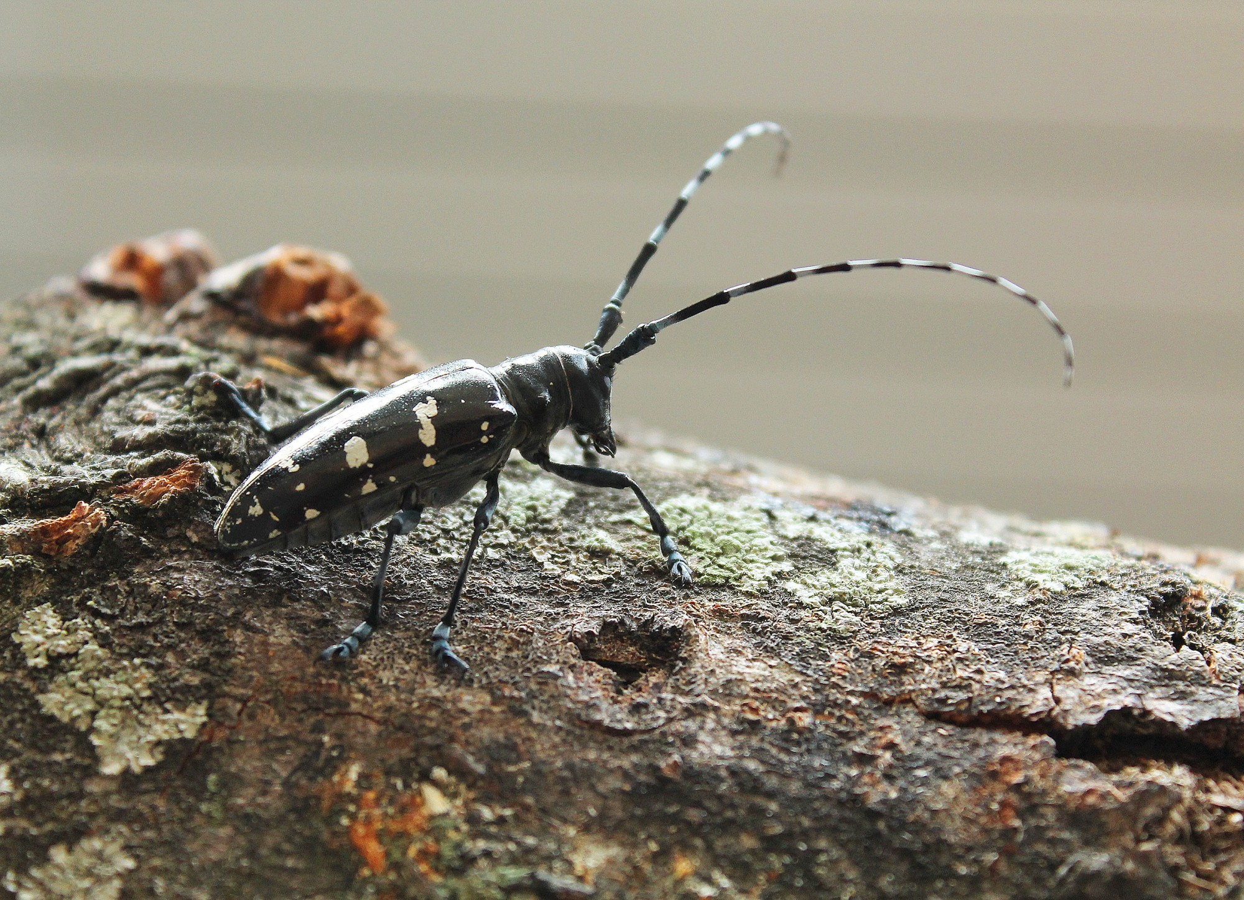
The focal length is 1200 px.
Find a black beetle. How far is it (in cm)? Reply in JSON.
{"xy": [476, 432], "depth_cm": 7.5}
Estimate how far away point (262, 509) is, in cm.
6.9
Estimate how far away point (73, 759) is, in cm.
6.1
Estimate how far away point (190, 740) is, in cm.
6.1
